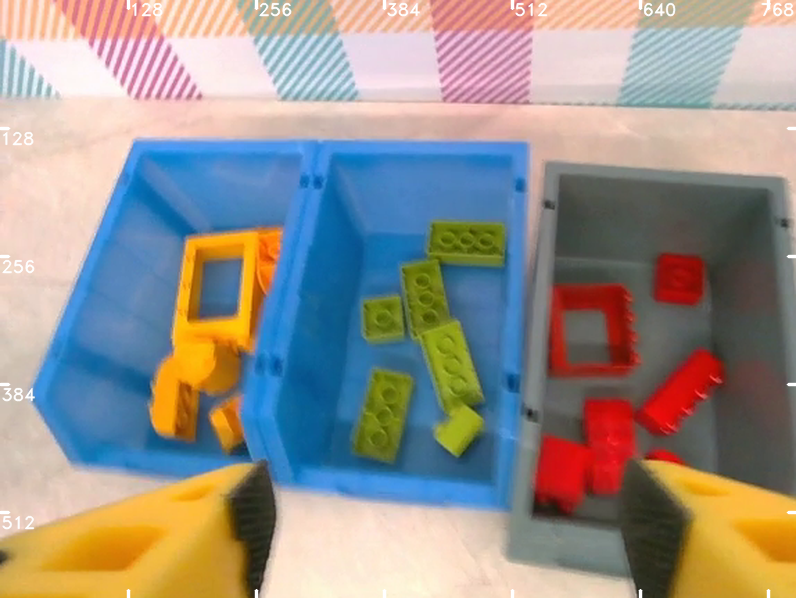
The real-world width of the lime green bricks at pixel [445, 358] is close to 31 mm.
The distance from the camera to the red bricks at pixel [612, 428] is 379 mm.
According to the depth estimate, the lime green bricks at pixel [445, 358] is 404 mm from the camera.
